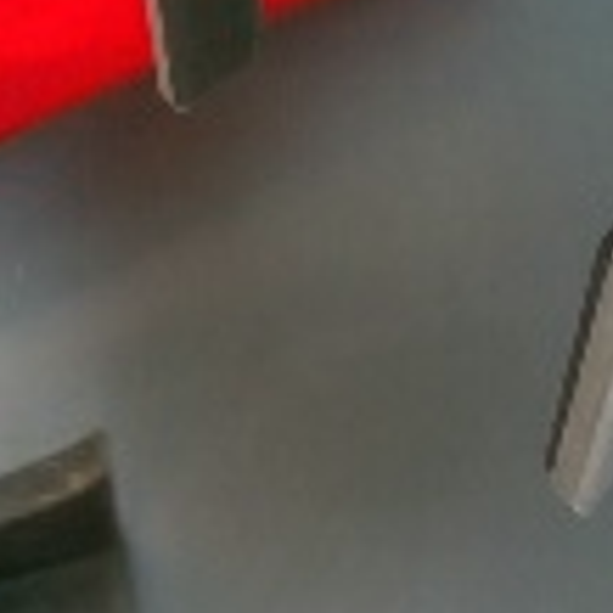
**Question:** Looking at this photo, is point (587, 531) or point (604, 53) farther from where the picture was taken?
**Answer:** point (604, 53)

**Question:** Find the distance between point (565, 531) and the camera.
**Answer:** 24.5 centimeters

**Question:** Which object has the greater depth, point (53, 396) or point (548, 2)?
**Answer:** point (548, 2)

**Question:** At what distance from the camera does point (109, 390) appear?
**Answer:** 23.3 centimeters

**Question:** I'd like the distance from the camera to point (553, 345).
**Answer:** 25.9 centimeters

